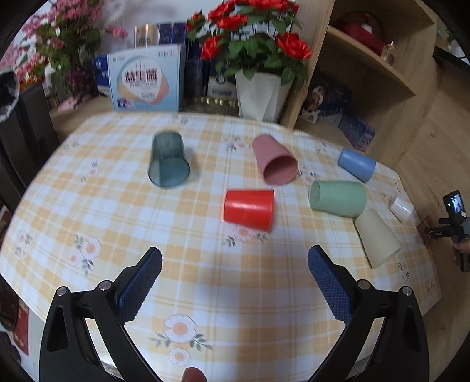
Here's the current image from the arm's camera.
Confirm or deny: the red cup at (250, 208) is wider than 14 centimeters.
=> no
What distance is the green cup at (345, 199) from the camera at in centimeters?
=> 28.5 centimeters
